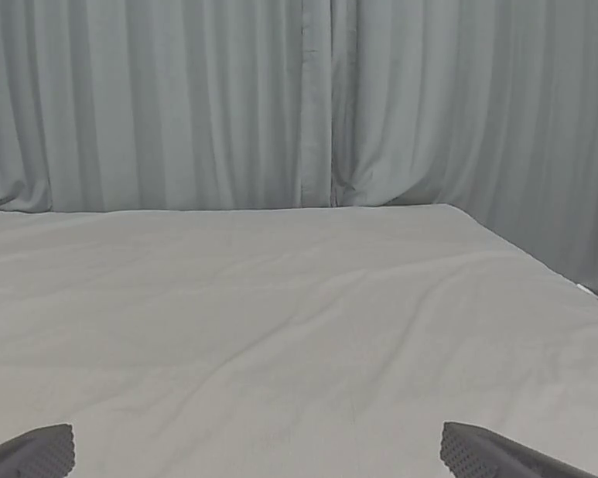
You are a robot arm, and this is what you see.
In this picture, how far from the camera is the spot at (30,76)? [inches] 49.0 inches, roughly.
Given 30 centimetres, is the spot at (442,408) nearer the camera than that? no
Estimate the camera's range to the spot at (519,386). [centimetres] It's about 52.9 centimetres away.
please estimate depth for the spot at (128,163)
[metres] About 1.406 metres from the camera.
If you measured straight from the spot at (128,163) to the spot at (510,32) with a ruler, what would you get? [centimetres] Around 151.3 centimetres, point to point.
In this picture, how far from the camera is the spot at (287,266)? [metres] I'd say 0.947 metres.
